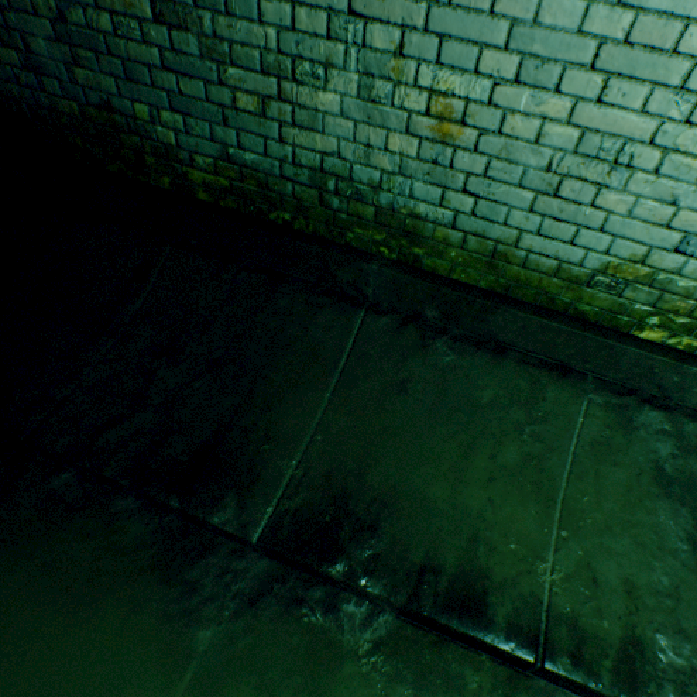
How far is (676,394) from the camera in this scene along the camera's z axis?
2244mm

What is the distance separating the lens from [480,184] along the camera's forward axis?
6.80ft

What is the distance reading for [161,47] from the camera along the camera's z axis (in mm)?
2241

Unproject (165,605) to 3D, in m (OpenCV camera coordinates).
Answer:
(-0.76, 1.08, 1.83)

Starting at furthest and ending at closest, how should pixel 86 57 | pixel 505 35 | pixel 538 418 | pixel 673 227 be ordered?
pixel 86 57
pixel 538 418
pixel 673 227
pixel 505 35

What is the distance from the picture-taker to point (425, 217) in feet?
7.48

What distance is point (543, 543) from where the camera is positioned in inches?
78.6

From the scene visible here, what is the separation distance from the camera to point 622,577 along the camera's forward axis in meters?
1.92

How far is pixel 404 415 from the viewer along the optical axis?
233 cm

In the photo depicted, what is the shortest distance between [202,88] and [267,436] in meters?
1.73

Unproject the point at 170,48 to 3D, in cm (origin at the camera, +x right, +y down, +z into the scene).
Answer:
(-83, -140, 223)

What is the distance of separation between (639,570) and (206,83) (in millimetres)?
3033

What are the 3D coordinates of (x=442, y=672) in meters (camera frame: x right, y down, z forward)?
(0.38, 1.32, 1.75)

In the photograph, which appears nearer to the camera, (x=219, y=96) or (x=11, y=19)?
(x=219, y=96)

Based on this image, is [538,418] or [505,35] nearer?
[505,35]

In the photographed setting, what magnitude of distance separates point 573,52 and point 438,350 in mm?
1355

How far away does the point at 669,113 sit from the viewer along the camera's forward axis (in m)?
1.66

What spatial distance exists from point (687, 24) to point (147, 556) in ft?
9.31

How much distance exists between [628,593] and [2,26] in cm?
413

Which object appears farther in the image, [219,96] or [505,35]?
[219,96]

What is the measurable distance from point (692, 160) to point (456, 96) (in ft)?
3.04

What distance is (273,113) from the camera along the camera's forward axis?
7.34 ft

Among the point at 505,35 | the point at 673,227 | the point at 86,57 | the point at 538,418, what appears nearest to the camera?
the point at 505,35
